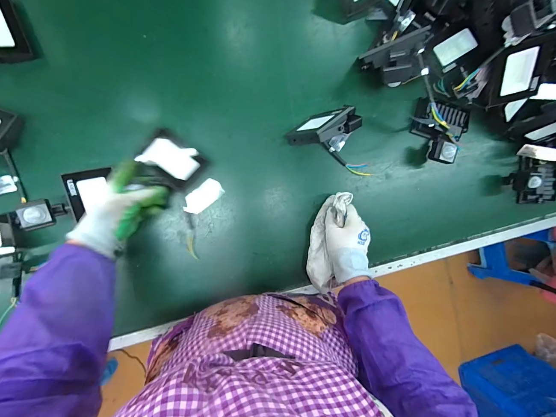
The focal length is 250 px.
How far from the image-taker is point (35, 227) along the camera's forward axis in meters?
0.370

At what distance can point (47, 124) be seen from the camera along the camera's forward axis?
0.429m

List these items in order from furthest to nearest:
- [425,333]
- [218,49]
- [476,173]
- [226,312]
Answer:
[425,333] → [476,173] → [218,49] → [226,312]

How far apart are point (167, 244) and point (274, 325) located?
258 mm

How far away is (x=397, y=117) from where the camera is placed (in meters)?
0.508

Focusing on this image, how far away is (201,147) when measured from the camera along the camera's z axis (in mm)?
464

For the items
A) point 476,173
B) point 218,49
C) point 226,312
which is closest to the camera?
point 226,312

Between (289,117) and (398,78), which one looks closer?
(398,78)

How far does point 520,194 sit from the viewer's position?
55.2 cm

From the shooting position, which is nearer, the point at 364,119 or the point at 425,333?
the point at 364,119

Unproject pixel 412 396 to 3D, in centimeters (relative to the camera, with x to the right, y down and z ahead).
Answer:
(16.9, 23.6, 31.0)

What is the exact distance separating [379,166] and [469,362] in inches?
65.33

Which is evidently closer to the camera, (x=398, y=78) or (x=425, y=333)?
(x=398, y=78)

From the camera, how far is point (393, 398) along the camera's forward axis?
1.053ft

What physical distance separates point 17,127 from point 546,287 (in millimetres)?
1773

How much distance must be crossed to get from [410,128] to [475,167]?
0.590 feet

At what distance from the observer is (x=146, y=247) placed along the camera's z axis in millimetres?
462

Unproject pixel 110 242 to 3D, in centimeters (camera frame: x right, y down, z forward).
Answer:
(-24.8, 5.0, 36.7)

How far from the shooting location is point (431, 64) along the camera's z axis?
46.6 cm

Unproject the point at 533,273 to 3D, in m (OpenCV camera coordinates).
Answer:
(1.132, 0.289, 1.095)

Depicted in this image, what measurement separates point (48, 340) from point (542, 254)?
69.29 inches

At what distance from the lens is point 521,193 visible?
55.0cm

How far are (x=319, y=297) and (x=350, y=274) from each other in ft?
0.348
